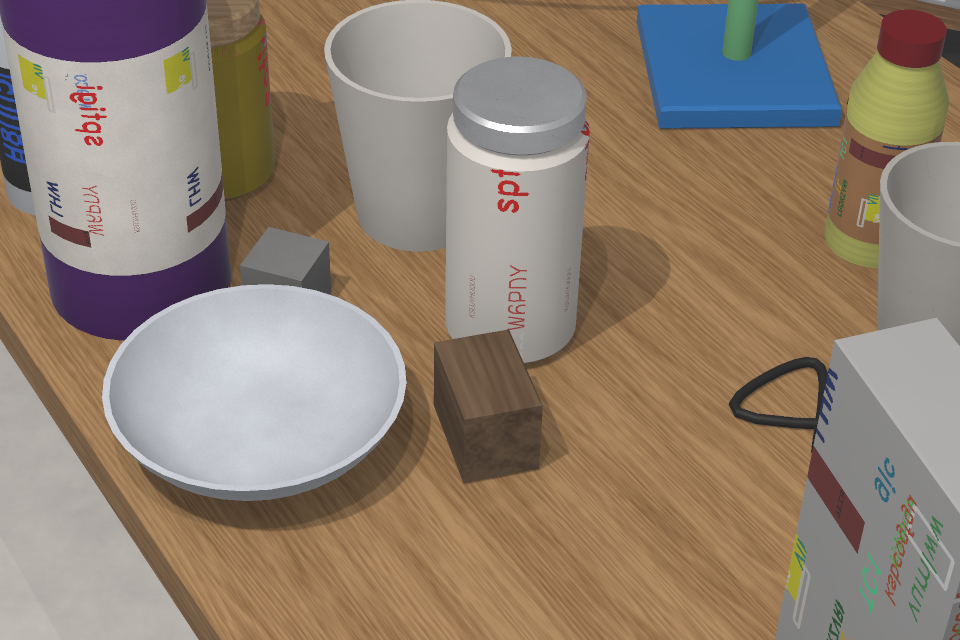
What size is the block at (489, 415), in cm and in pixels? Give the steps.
Actual span ≈ 6.3 cm
Opposite edges: (474, 335), (501, 475)
Apparent span = √((501 - 474)² + (475 - 335)²) = 143 px
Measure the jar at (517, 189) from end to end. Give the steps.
Actual span ≈ 13.1 cm
Opposite edges: (515, 343), (519, 57)
Apparent span = √((519 - 515)² + (343 - 57)²) = 286 px
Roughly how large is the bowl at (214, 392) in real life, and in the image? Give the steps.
Actual span ≈ 12.9 cm
Opposite edges: (103, 392), (404, 392)
Apparent span = 404 - 103 = 301 px
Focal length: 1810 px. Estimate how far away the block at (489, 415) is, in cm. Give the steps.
Distance = focal length · actual span / apparent span = 1810 · 6.3 / 143 = 79.7 cm
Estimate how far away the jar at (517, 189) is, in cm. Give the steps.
Distance = focal length · actual span / apparent span = 1810 · 13.1 / 286 = 82.9 cm
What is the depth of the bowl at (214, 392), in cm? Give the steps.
Distance = focal length · actual span / apparent span = 1810 · 12.9 / 301 = 77.6 cm
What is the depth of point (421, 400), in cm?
82.9
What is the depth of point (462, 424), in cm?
76.9
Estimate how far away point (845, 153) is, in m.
0.88
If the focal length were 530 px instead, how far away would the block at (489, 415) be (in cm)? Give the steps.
Distance = focal length · actual span / apparent span = 530 · 6.3 / 143 = 23.3 cm
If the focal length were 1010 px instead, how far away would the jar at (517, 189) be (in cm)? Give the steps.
Distance = focal length · actual span / apparent span = 1010 · 13.1 / 286 = 46.3 cm
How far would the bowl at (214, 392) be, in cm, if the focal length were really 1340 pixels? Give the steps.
Distance = focal length · actual span / apparent span = 1340 · 12.9 / 301 = 57.4 cm
